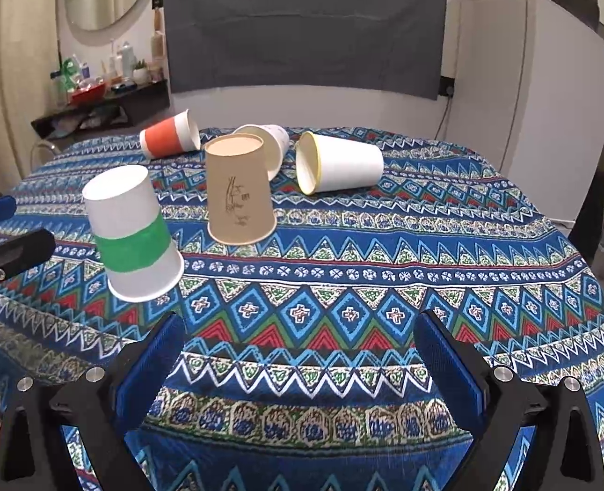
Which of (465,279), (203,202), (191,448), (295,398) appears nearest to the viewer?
(191,448)

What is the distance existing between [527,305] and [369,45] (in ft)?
3.589

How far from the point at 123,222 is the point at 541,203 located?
1098 millimetres

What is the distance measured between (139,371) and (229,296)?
0.473 feet

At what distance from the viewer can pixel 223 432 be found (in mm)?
128

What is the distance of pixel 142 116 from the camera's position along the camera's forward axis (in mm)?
932

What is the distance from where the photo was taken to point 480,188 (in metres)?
0.379

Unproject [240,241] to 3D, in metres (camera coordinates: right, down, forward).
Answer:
(-0.056, -0.004, 0.261)

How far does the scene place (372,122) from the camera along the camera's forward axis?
1.113 m

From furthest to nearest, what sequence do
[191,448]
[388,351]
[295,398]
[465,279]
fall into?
1. [465,279]
2. [388,351]
3. [295,398]
4. [191,448]

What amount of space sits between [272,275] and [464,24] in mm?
1250

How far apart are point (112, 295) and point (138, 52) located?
1289mm

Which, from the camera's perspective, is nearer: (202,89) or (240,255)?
(240,255)

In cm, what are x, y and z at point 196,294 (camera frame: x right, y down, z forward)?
(-8.3, 3.9, 21.5)

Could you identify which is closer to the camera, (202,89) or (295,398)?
(295,398)

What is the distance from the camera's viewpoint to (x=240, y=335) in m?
0.188

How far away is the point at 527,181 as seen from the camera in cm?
68.2

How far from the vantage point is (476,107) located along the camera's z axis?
81.7cm

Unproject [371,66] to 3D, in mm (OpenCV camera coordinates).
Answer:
(283, -706, 963)

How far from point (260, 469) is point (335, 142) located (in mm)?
307

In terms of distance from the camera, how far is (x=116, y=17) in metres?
0.791

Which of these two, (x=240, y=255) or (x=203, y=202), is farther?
(x=203, y=202)

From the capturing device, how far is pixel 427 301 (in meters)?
0.213
